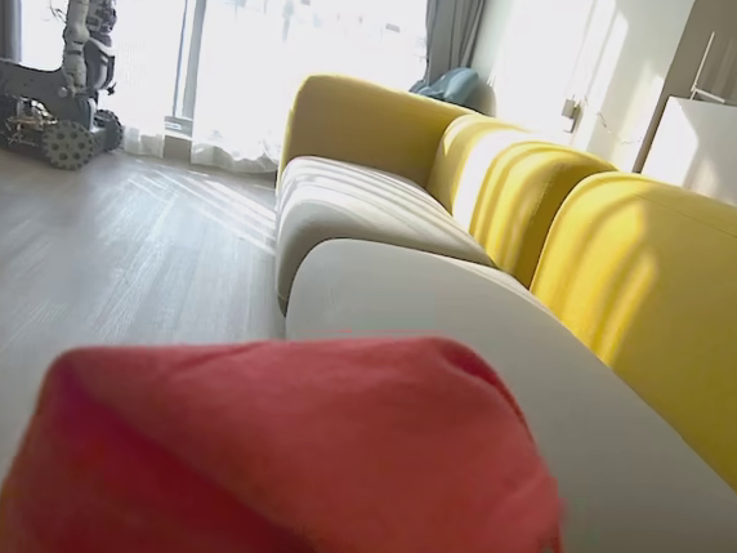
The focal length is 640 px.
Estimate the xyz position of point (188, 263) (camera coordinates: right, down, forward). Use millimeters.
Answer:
(-593, -40, 2213)

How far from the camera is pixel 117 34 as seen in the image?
3201 mm

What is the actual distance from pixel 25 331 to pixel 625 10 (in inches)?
80.44

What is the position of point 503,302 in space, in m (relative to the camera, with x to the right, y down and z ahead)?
(0.284, 0.056, 1.334)

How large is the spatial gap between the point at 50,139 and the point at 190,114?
2.768 feet

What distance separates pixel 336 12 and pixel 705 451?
3.251 metres

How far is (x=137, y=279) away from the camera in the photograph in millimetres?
1992

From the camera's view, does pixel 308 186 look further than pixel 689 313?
Yes

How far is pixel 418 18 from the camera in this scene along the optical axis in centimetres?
366.2

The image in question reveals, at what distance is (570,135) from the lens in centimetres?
230.6

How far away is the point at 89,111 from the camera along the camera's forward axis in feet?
10.111

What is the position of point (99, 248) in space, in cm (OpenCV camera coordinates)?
(-86.5, -8.9, 218.0)

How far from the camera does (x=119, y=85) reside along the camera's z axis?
11.681 feet

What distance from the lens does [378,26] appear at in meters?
3.646

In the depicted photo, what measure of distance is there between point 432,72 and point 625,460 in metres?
3.221

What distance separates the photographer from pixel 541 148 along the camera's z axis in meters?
1.845

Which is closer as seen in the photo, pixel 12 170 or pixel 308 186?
pixel 308 186

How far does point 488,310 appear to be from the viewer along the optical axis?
4.125 ft

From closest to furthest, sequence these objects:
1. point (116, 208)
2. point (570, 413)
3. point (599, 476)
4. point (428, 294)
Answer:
point (599, 476), point (570, 413), point (428, 294), point (116, 208)

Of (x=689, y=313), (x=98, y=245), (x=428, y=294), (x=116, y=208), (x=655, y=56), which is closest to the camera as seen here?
(x=689, y=313)

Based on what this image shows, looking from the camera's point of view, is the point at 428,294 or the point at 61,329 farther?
the point at 61,329

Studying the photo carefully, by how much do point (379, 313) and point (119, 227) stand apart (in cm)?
158.2

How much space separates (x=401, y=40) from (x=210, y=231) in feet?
5.811
